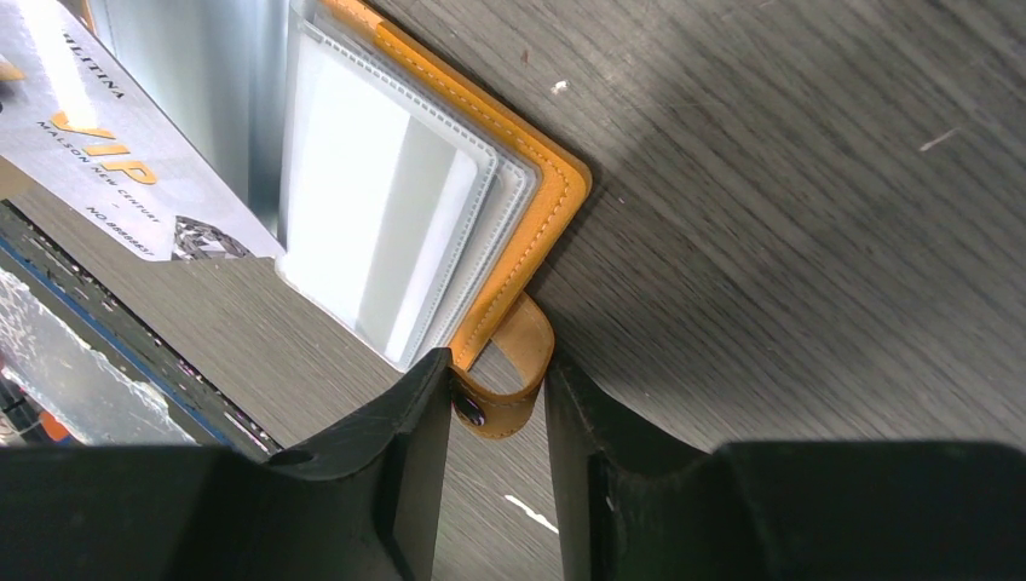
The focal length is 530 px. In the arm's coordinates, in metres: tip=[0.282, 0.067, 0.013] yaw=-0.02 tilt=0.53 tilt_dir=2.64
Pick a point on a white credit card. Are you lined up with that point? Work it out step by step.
White credit card: pixel (91, 138)
Going straight down, the gripper lands at: (496, 360)
Gap right in the image ~ -0.093 m
Gap up in the image ~ 0.059 m
Image right, in the arm's axes = (cos(yaw), sin(yaw)) = (cos(-0.02), sin(-0.02)) = (1.000, -0.020)
Image up, in the arm's axes = (-sin(yaw), cos(yaw)) = (0.020, 1.000)
Move = gap right * image right + gap up * image up = -0.093 * (1.000, -0.020) + 0.059 * (0.020, 1.000) = (-0.092, 0.061) m
Goal = tip + move = (0.282, 0.067) + (-0.092, 0.061) = (0.190, 0.128) m
Length of the move = sqrt((-0.092)**2 + 0.061**2) = 0.110 m
Lined up (within 0.02 m)? 0.110 >= 0.02, so no
